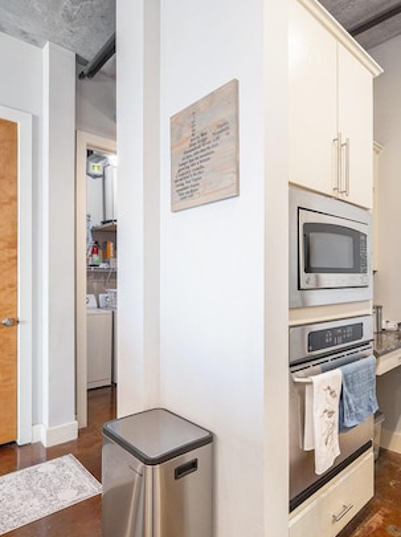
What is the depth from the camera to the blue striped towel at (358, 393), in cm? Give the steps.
Edges: (358, 360), (358, 425)
Real span parallel to the image plane: about 30.9 cm
Apparent span = 425 - 360 = 65 px
Focal length: about 350 px
Distance = focal length * real span / apparent span = 350 * 30.9 / 65 = 166.4 cm
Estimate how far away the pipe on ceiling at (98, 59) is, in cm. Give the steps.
Edges: (116, 35), (79, 78)
Real span parallel to the image plane: about 43.8 cm
Apparent span = sqrt((116 - 79)^2 + (78 - 35)^2) = 57 px
Distance = focal length * real span / apparent span = 350 * 43.8 / 57 = 268.9 cm
